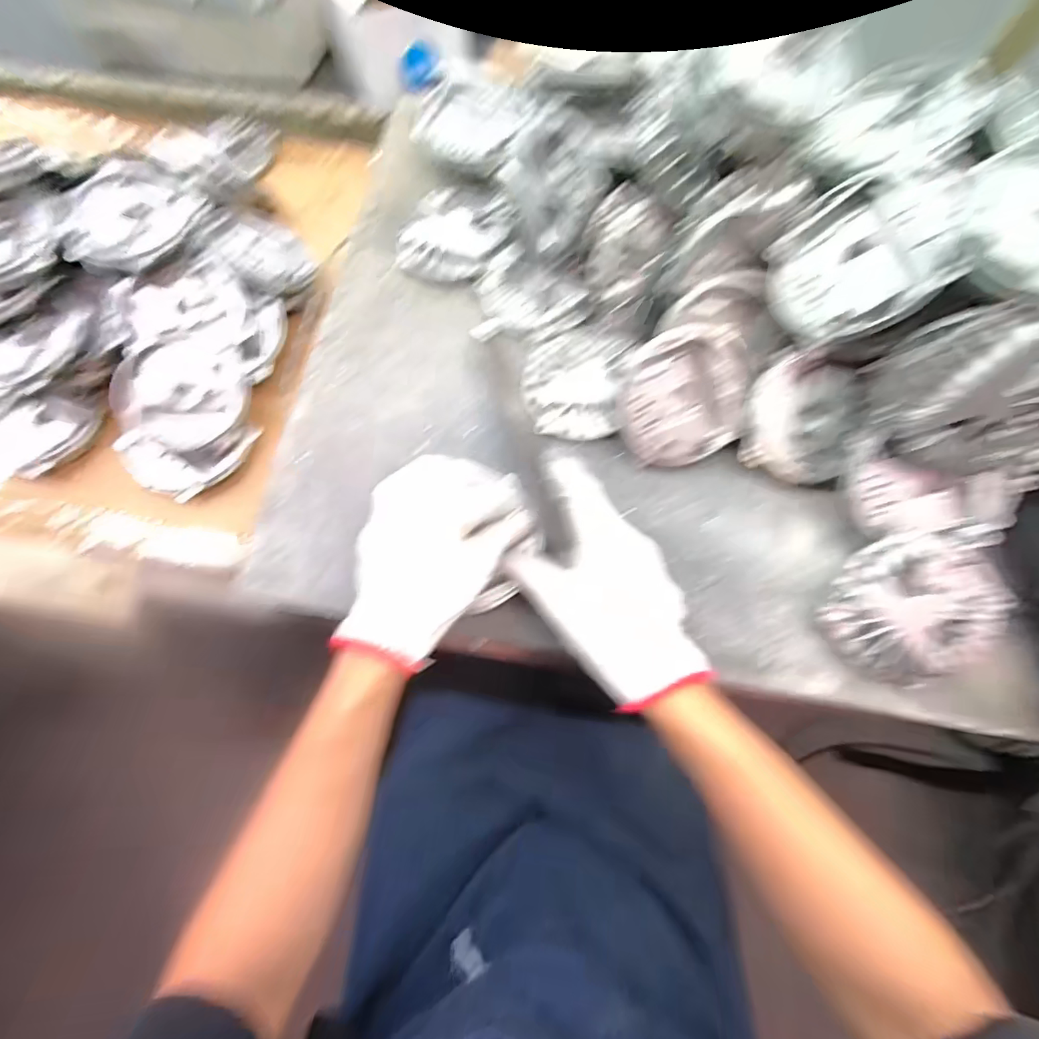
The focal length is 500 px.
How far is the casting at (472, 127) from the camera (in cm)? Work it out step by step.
Edges: (412, 128), (519, 127)
Real size ≈ 11.3 cm
Size in pixels = √((519 - 412)² + (128 - 127)²) = 107 px
Distance = focal length · real size / size in pixels = 500 · 11.3 / 107 = 52.8 cm
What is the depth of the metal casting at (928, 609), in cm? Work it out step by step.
Edges: (816, 609), (1015, 609)
Real size ≈ 15.3 cm
Size in pixels = 1015 - 816 = 199 px
Distance = focal length · real size / size in pixels = 500 · 15.3 / 199 = 38.4 cm
